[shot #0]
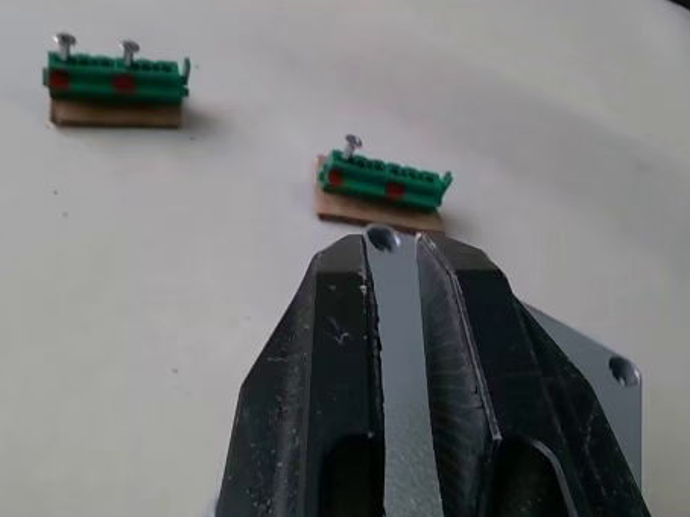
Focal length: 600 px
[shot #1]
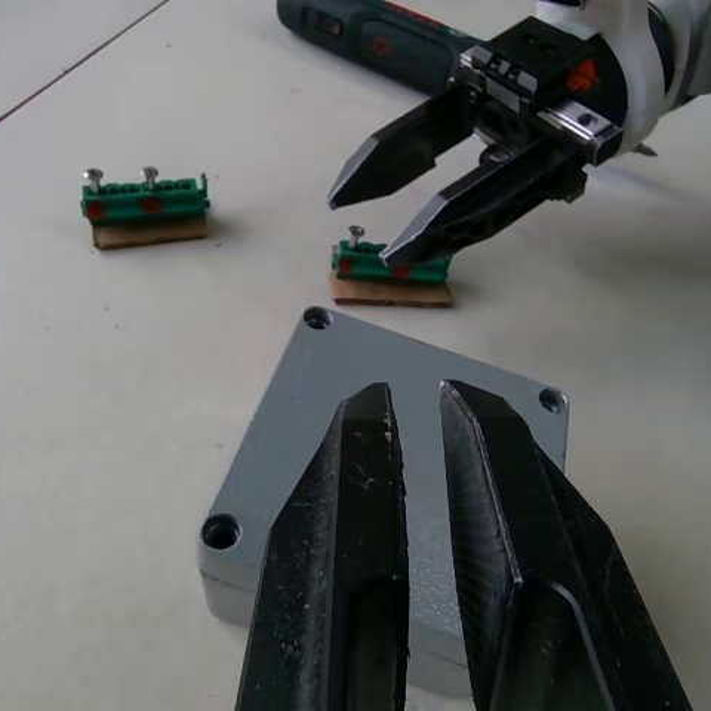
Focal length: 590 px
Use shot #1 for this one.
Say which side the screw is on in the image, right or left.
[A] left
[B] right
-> A
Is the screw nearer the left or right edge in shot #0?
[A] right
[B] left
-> B
